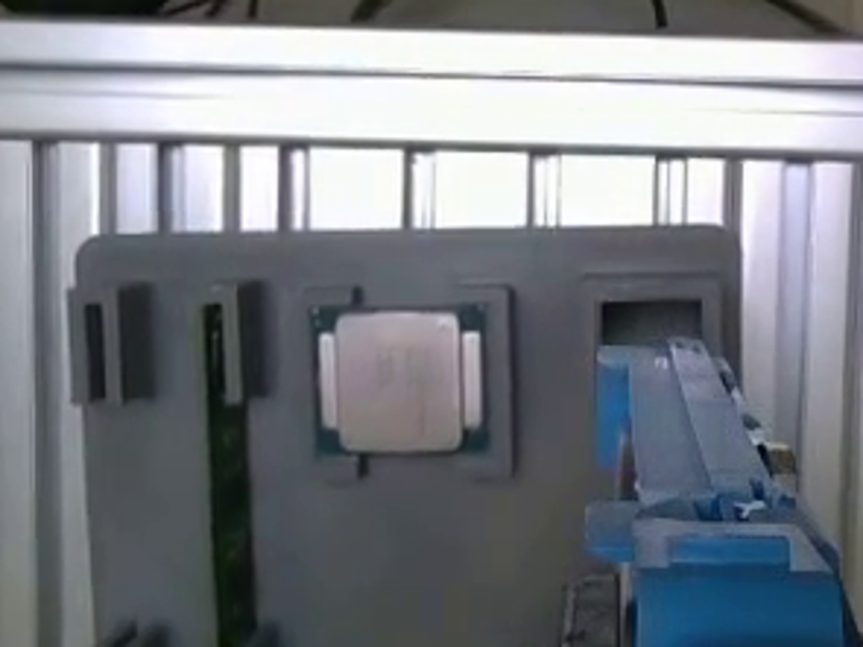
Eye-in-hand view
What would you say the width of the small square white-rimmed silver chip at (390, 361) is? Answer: That'd be about 4.1 centimeters.
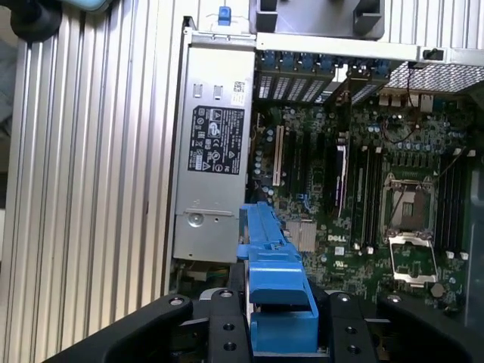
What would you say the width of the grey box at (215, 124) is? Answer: That'd be about 6.6 centimeters.
